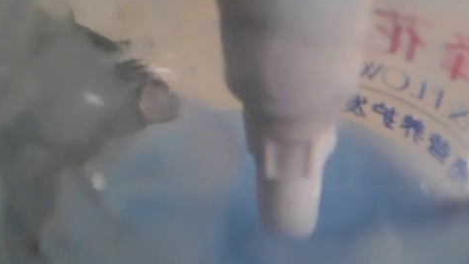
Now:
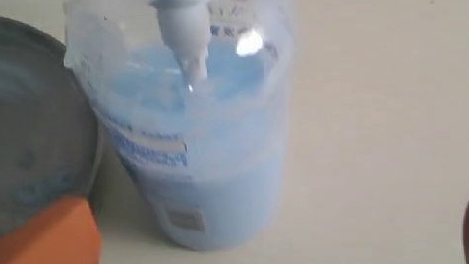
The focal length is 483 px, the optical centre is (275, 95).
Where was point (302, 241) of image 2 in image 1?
out of view
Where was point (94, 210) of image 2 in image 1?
out of view
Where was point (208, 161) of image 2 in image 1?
out of view
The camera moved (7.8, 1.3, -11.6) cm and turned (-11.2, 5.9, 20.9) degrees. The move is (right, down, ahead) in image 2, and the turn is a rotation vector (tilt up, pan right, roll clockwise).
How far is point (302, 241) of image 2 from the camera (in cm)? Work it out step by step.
Same point in image 1: out of view, so can't triangulate
Estimated depth ~ 30.1 cm
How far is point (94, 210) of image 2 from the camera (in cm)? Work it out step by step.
Same point in image 1: out of view, so can't triangulate
Estimated depth ~ 30.7 cm
